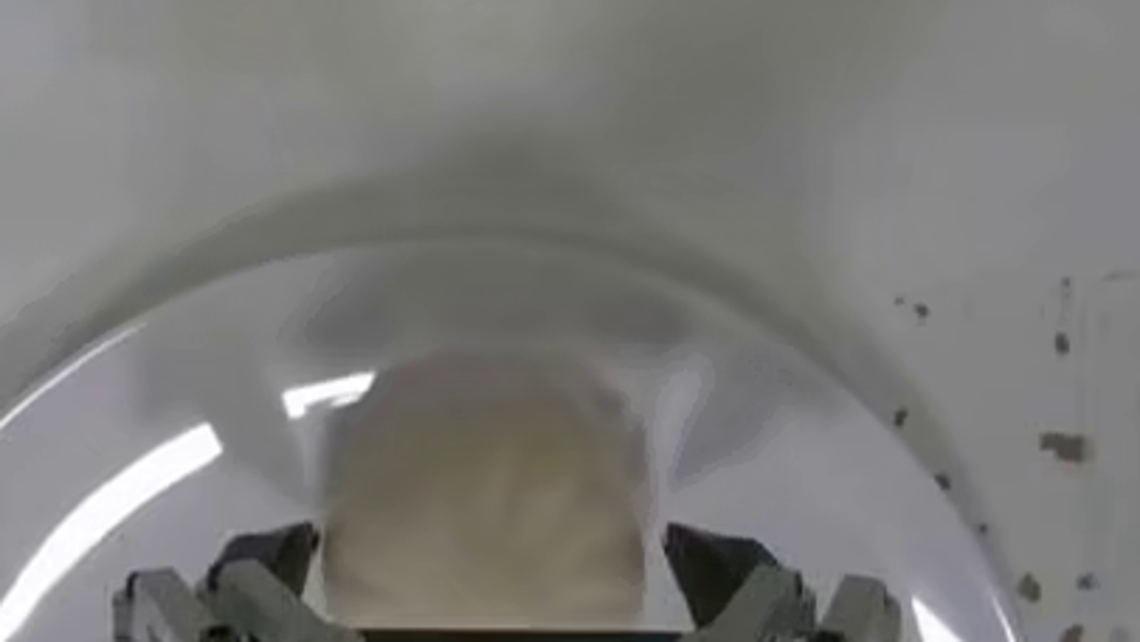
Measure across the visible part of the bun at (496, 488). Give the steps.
Real size ≈ 8.4 cm
Edge pixels: (327, 488), (648, 488)
Apparent size = 648 − 327 = 321 px
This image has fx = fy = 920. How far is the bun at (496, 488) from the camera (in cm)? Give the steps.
Depth = focal length × real size ÷ apparent size = 920 × 8.4 ÷ 321 = 24.1 cm
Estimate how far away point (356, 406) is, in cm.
23.8
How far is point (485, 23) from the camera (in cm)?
25.2
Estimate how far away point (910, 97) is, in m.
0.26
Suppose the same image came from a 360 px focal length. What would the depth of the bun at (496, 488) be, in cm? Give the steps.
Depth = focal length × real size ÷ apparent size = 360 × 8.4 ÷ 321 = 9.4 cm
